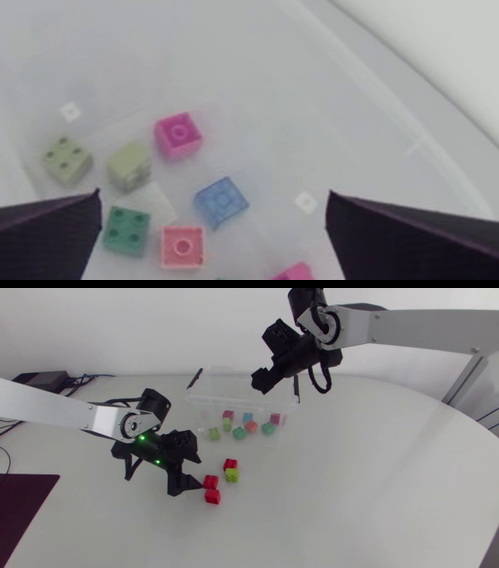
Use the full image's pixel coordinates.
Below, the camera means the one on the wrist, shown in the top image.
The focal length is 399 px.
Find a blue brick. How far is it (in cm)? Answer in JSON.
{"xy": [219, 203], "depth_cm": 30.7}
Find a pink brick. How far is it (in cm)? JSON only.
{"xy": [179, 133], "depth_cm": 34.3}
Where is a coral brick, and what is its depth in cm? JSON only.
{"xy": [184, 249], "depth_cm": 28.1}
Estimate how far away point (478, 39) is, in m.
0.41
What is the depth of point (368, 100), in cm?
20.5
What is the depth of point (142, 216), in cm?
28.6
